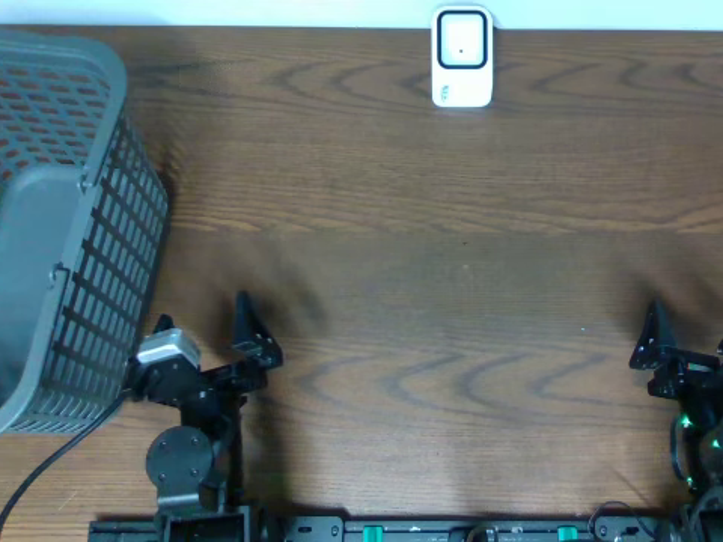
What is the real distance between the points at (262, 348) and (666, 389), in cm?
42.6
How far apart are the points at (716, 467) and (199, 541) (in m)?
0.479
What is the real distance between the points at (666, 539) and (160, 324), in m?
0.582
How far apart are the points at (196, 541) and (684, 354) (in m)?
0.508
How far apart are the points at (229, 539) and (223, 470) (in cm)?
6.6
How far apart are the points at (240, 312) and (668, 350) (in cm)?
44.1
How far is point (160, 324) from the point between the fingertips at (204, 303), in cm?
5.0
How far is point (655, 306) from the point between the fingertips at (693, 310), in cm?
5.3
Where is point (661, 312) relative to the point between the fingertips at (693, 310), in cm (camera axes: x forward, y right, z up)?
-3.3, -4.7, 0.0
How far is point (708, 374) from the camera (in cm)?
70.6
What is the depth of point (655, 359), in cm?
72.3
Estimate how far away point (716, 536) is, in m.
0.628
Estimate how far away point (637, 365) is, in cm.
75.3
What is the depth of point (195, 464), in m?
0.582
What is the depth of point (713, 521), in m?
0.641
